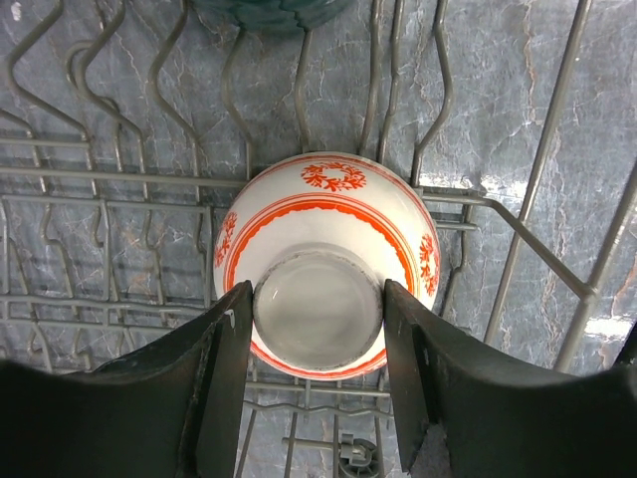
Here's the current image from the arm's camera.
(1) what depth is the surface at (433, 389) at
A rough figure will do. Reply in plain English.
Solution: I'd say 77 mm.
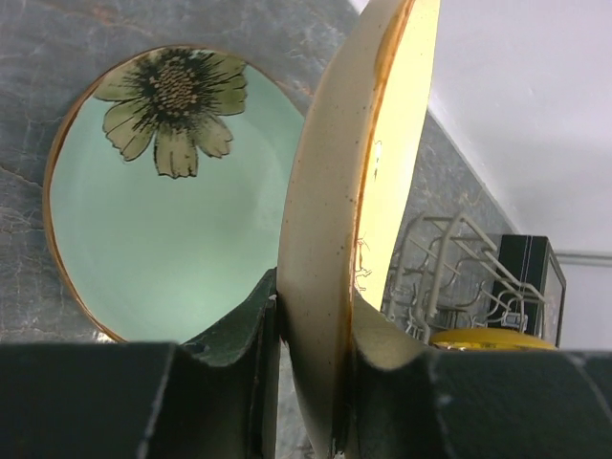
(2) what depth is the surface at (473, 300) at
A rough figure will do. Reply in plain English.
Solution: I'd say 605 mm.
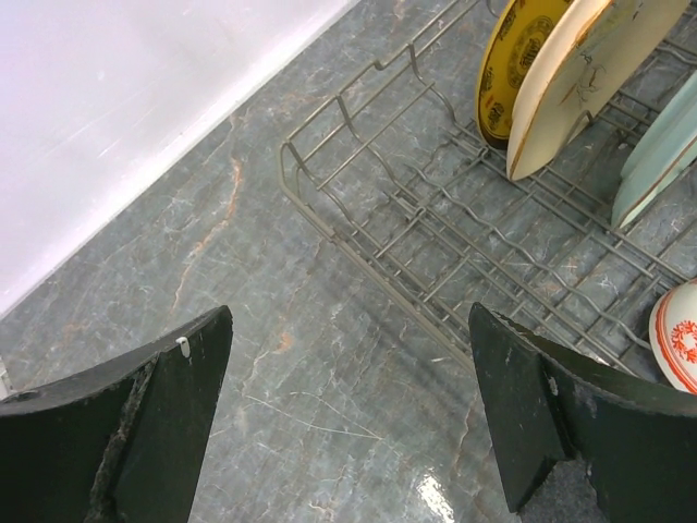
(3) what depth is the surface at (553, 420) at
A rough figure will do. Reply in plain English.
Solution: I'd say 87 mm.
